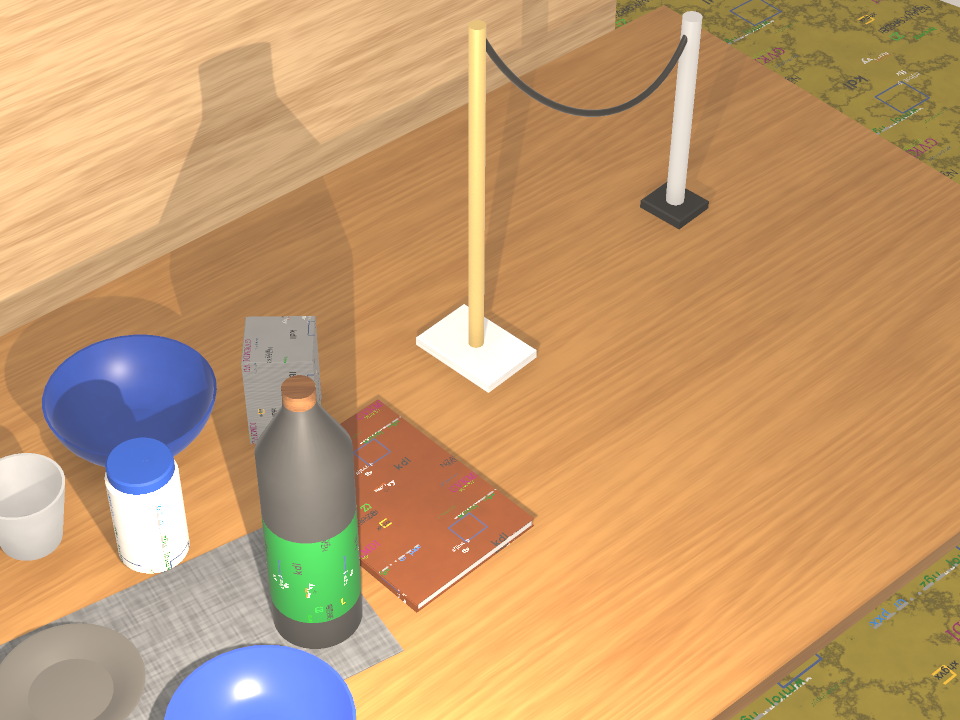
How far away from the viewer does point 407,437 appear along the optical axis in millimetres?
2029

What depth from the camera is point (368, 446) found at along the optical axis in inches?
79.48

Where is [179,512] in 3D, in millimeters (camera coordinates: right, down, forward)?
(-295, 150, 1870)

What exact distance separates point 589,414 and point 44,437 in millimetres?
587

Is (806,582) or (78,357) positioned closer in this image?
(806,582)

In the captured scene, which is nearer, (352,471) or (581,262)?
(352,471)

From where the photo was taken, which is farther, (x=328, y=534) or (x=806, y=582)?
(x=806, y=582)

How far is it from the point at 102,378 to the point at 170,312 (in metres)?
0.15

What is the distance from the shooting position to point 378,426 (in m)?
2.04

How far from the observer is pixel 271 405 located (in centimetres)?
199.7

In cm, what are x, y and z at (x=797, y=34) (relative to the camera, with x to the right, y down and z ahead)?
(64.3, -65.9, 385.8)

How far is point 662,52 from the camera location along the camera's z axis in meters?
2.57

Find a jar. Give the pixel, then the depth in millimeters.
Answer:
(146,505), 1829 millimeters

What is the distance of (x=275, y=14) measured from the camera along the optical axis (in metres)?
2.32

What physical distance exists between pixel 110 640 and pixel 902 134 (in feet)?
7.36

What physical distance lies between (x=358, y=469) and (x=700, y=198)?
1.963ft

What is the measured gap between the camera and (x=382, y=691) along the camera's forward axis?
1.80 meters

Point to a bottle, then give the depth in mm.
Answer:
(309, 520), 1709 mm

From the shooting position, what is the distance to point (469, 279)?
2.06m
